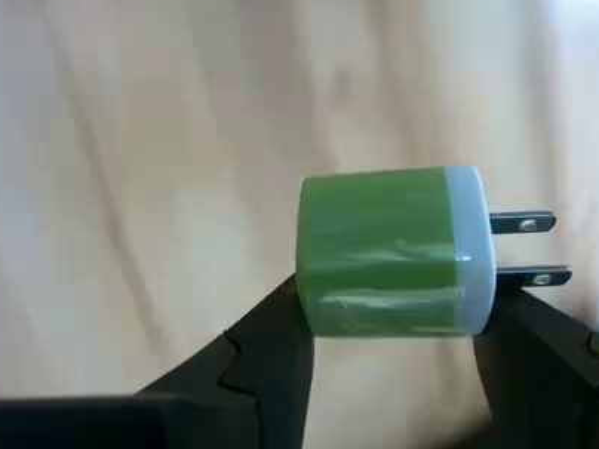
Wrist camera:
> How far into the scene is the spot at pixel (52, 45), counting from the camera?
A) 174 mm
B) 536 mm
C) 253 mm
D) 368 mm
A)
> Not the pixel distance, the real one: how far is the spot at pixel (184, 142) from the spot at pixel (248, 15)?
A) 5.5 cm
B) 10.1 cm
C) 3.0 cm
A)
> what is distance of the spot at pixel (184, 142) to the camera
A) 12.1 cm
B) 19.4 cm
B)
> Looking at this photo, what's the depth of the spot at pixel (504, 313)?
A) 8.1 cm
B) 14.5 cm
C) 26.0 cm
A)
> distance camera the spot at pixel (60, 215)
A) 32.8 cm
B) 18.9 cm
B)
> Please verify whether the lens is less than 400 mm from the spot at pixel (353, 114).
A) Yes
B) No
A)
